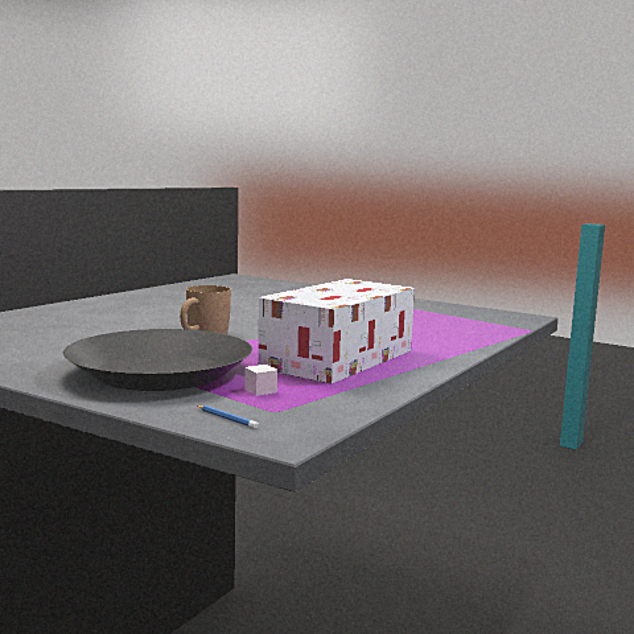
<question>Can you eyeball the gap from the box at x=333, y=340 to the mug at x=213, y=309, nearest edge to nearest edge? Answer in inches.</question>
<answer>6.1</answer>
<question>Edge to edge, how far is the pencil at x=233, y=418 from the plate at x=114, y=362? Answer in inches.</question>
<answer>2.0</answer>
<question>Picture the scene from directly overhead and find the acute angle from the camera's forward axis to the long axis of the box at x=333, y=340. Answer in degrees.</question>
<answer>34</answer>
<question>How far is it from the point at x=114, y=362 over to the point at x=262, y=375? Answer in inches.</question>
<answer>9.9</answer>
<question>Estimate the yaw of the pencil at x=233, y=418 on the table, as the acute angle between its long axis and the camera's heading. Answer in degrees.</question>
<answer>49</answer>
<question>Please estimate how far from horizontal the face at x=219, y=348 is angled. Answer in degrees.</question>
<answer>40</answer>
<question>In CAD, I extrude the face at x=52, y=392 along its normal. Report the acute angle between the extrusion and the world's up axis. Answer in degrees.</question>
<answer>2</answer>
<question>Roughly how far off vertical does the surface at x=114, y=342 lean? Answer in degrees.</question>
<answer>49</answer>
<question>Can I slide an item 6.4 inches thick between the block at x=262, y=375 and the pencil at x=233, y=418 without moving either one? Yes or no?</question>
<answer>no</answer>
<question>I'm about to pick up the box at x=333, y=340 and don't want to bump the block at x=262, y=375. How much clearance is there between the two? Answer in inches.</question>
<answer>2.5</answer>
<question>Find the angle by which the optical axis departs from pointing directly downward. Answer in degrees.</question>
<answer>78</answer>
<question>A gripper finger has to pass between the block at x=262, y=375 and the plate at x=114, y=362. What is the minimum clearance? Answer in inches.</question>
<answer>0.6</answer>
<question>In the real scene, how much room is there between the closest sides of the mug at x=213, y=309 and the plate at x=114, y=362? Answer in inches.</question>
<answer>1.7</answer>
